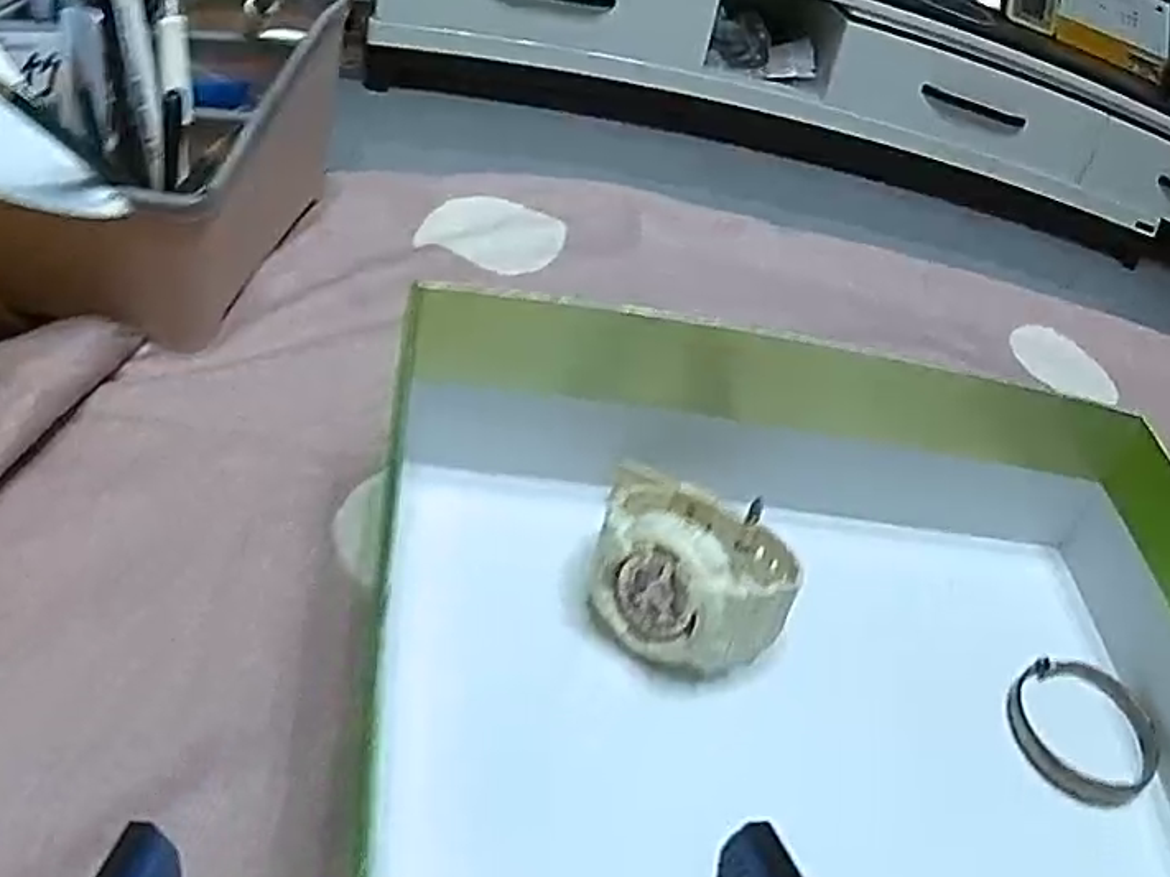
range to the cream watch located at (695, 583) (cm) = 26.9
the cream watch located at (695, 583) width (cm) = 5.9
